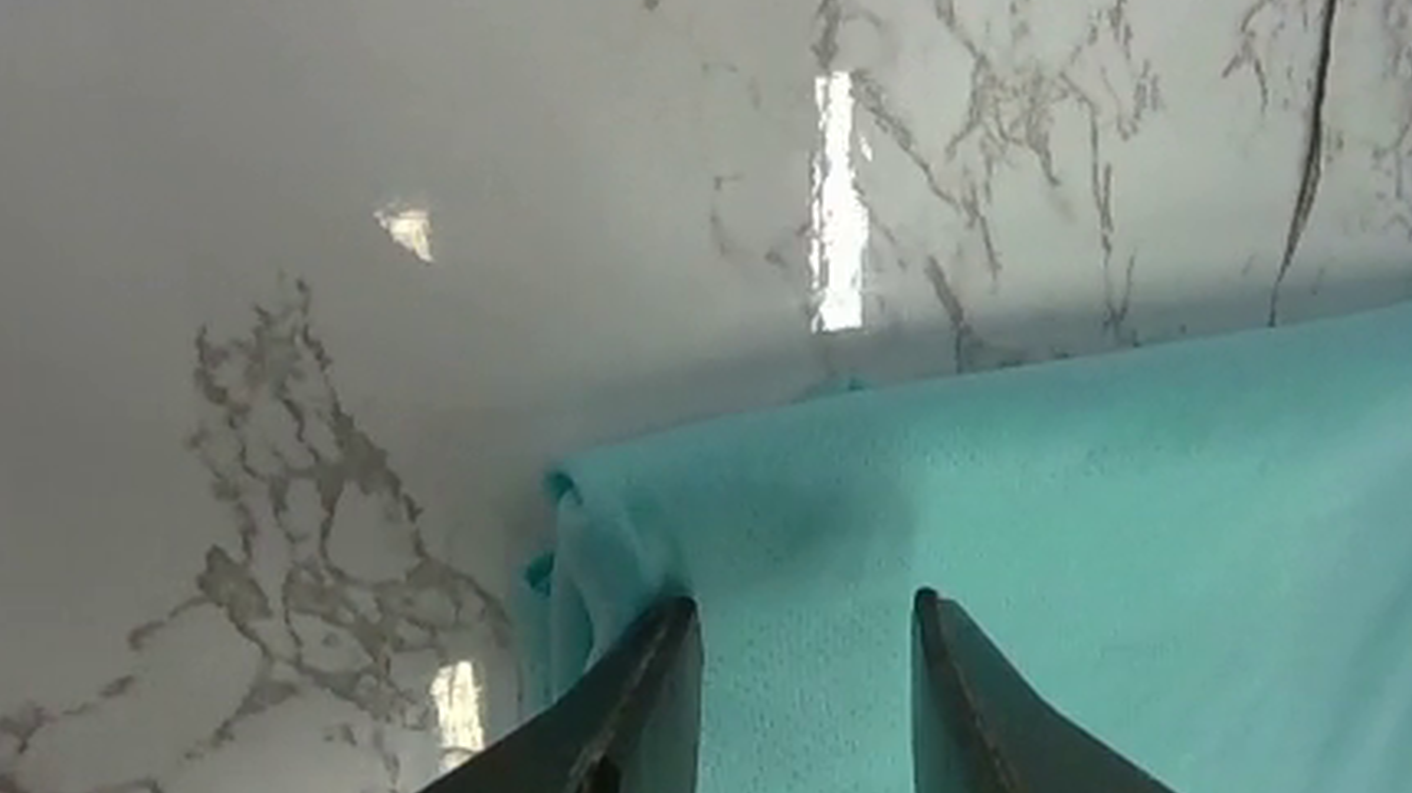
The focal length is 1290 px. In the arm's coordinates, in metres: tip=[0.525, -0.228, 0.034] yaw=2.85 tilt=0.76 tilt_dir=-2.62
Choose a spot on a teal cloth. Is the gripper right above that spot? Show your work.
Teal cloth: pixel (1246, 548)
Going straight down, the gripper lands at: (767, 610)
Gap right in the picture ≈ 0.089 m
Gap up in the picture ≈ -0.014 m, after correcting for the viewing angle (in raw pixels, the point is above the landing spot)
Picture right, in the arm's axes = (cos(yaw), sin(yaw)) = (cos(2.85), sin(2.85)) = (-0.958, 0.287)
Picture up, in the arm's axes = (-sin(yaw), cos(yaw)) = (-0.287, -0.958)
Move = gap right × picture right + gap up × picture up = 0.089 × (-0.958, 0.287) + (-0.014) × (-0.287, -0.958) = (-0.081, 0.039) m
New position = tip + move = (0.525, -0.228) + (-0.081, 0.039) = (0.444, -0.189) m
Distance to move = √((-0.081)² + 0.039²) = 0.090 m
Lined up (within 0.02 m)? 0.090 ≥ 0.02, so no
